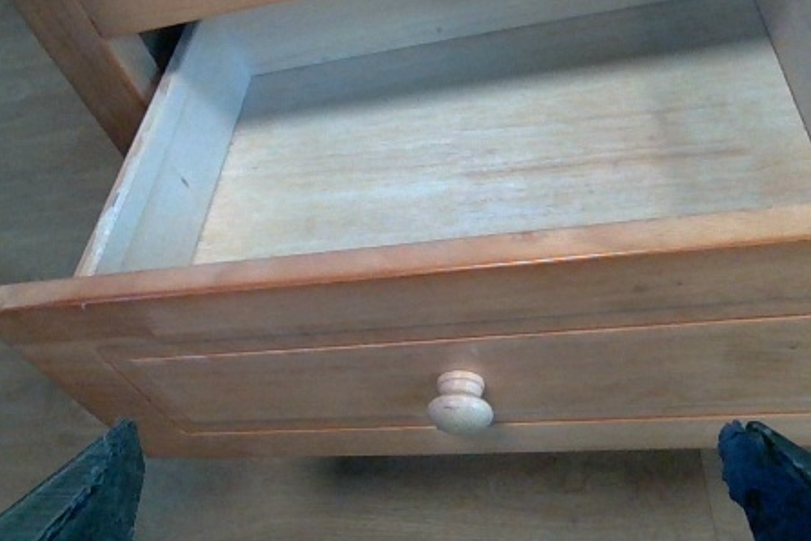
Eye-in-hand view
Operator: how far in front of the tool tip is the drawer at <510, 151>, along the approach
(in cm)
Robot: The drawer at <510, 151>: 31 cm.
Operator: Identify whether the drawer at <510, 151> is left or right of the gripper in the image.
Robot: Confirmed: right.
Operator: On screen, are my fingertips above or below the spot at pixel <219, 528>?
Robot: The fingertips appear above the spot at pixel <219, 528> in the picture.
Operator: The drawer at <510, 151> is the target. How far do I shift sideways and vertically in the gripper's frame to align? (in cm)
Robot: Shift 7 cm right and 7 cm down.
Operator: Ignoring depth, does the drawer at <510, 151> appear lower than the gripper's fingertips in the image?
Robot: No.
